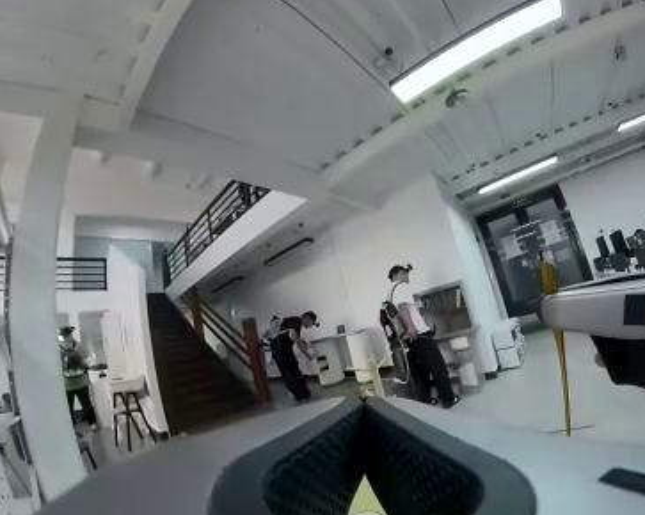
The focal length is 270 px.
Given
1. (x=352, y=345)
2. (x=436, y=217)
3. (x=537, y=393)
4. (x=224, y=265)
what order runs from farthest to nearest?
(x=224, y=265), (x=352, y=345), (x=436, y=217), (x=537, y=393)

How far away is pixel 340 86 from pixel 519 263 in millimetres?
4488

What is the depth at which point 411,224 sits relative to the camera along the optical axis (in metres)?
3.59

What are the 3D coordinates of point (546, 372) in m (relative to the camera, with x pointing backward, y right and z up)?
(-2.201, 2.461, -1.290)

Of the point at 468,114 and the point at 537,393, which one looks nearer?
the point at 537,393

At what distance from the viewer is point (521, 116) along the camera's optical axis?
95.04 inches

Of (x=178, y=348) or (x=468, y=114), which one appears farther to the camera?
(x=178, y=348)

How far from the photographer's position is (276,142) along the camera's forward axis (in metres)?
2.42

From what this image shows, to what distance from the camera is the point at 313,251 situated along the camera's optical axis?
15.786 ft

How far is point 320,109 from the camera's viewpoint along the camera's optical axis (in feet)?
6.92

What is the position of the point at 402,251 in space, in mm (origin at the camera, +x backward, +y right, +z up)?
(-3669, 1130, 93)

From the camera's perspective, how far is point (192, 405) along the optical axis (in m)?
3.23

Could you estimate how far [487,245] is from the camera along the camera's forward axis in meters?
4.62

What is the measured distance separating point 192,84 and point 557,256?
5800 millimetres

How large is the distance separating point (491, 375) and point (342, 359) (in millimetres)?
2315

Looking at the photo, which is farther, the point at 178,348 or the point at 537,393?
the point at 178,348

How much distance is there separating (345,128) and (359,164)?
41.9cm

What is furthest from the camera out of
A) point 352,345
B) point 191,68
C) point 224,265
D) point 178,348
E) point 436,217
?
point 224,265

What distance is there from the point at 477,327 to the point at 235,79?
11.425 feet

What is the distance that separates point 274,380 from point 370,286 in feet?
9.54

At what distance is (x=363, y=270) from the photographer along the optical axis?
410.9cm

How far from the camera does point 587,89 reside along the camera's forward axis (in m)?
1.88

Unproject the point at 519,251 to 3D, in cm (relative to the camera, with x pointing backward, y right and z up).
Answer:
(-422.4, 370.5, 14.6)
